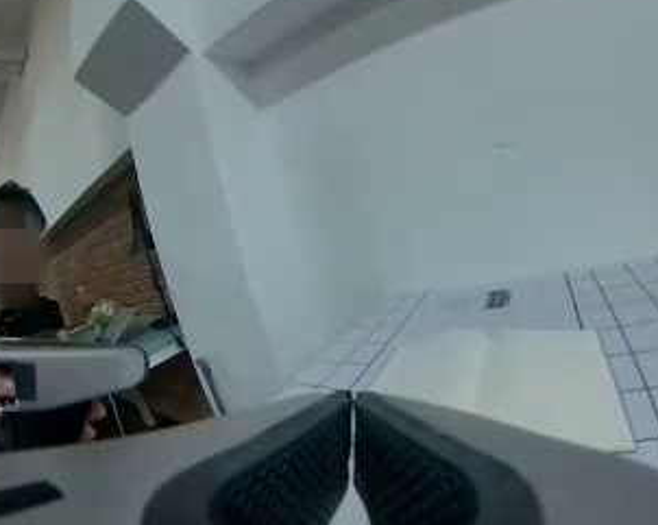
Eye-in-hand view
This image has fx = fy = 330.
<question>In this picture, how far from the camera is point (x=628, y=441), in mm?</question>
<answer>I'd estimate 194 millimetres.</answer>
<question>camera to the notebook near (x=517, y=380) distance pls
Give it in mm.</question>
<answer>Depth: 331 millimetres.</answer>
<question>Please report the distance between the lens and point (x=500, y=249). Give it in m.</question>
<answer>Close to 0.632 metres.</answer>
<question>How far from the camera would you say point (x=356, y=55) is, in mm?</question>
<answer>Approximately 670 millimetres.</answer>
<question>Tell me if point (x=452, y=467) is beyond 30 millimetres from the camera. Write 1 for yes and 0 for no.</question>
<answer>1</answer>
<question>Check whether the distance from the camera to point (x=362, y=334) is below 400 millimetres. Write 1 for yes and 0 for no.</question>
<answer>0</answer>
